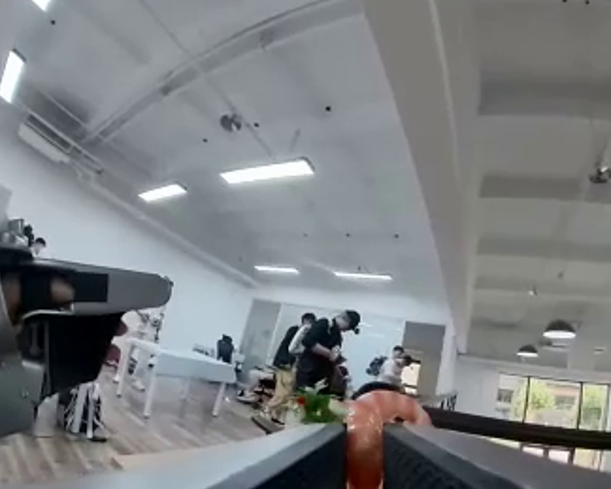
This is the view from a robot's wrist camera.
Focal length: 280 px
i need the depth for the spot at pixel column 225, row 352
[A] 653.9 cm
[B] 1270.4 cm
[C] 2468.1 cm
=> A
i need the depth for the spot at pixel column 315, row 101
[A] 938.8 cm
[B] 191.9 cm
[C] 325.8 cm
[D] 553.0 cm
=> C
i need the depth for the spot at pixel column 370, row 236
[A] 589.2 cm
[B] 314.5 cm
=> A
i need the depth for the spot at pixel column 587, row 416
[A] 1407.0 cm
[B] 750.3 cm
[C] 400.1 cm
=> C
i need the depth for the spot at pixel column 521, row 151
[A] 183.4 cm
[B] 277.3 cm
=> B
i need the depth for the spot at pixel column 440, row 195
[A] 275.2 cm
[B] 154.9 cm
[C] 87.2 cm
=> B
